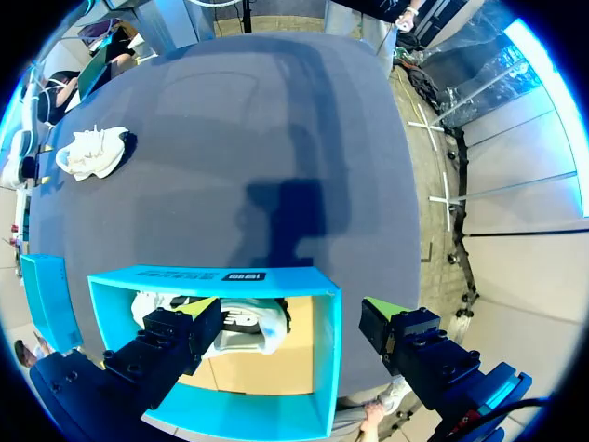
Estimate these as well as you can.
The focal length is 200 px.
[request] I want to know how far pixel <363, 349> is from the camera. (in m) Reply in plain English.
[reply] Pixel <363, 349> is at a depth of 0.327m.
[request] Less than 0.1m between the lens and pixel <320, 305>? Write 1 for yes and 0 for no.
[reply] 0
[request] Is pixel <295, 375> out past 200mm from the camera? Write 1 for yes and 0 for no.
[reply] 1
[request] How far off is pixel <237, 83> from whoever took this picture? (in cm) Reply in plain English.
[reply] The estimated depth of pixel <237, 83> from the camera is 35.1cm.
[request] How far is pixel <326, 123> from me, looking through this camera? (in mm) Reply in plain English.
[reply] Pixel <326, 123> lies at roughly 357mm from the camera.
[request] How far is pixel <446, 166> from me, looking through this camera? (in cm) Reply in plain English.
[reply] From the lens, pixel <446, 166> is about 124.9cm away.
